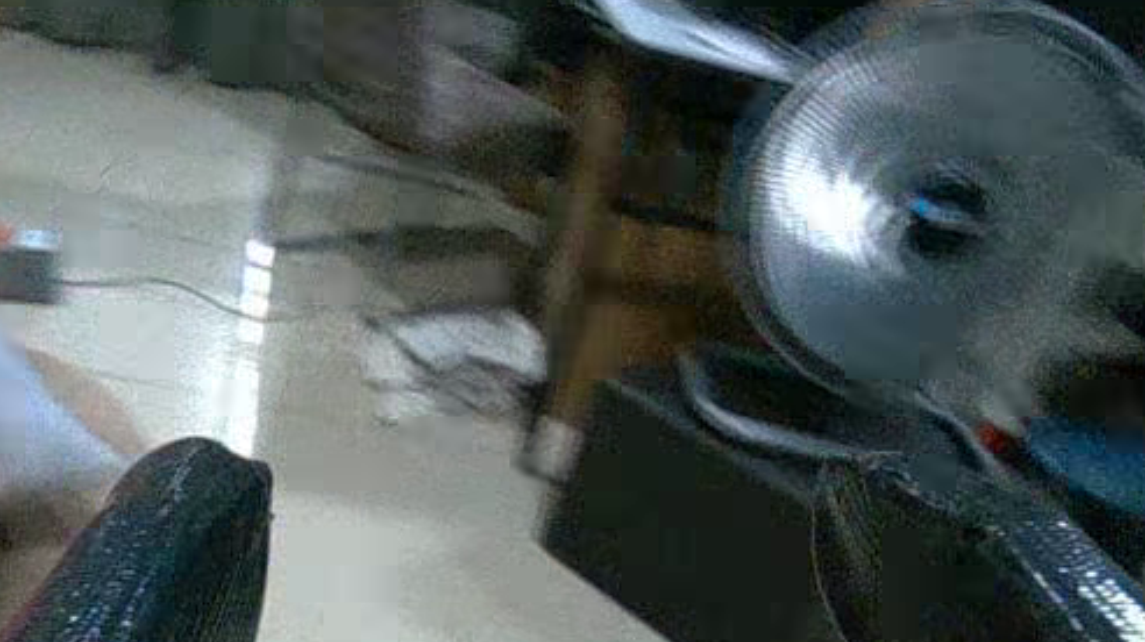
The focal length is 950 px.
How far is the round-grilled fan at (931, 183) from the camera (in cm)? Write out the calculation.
True size ≈ 36.6 cm
Edge pixels: (809, 70), (1058, 301)
Size in the image = sqrt((1058 - 809)^2 + (301 - 70)^2) = 340 px
Depth = focal length * true size / size in the image = 950 * 36.6 / 340 = 102.3 cm
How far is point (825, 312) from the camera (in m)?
1.067
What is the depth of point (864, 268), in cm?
104.7
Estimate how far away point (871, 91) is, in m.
1.005
